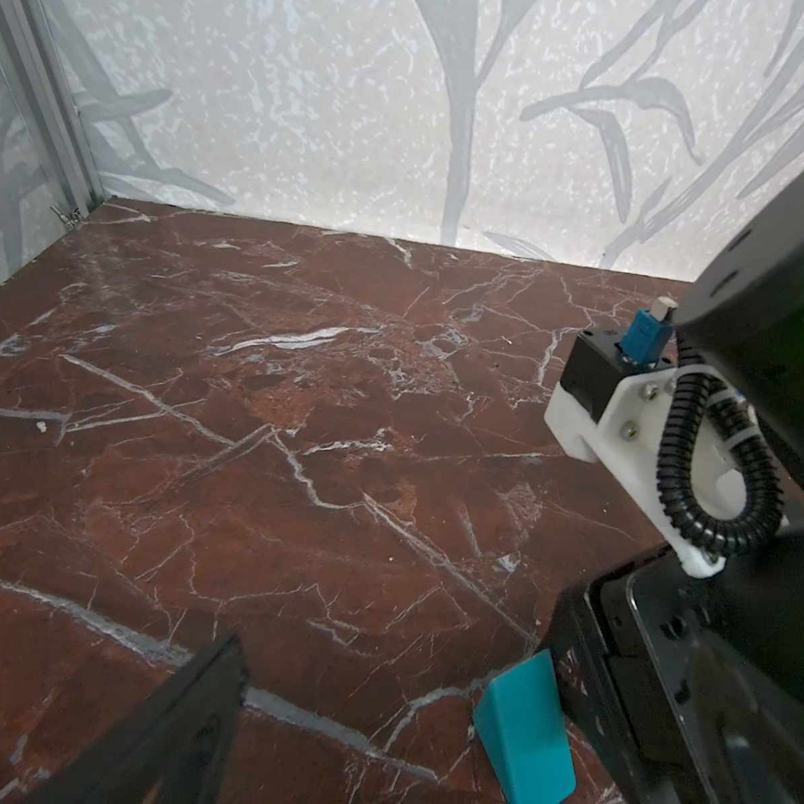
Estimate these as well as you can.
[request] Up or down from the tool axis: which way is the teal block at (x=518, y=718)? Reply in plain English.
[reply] In the gripper frame, the vertical direction toward the teal block at (x=518, y=718) is down.
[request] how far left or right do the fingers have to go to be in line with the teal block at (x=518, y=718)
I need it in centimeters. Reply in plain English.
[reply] The horizontal offset in the image from the tool tip to the teal block at (x=518, y=718) is 2.2 centimeters right.
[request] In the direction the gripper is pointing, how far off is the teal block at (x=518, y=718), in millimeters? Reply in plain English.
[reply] The forward distance from the fingertips along the approach axis to the teal block at (x=518, y=718) is 44 millimeters.
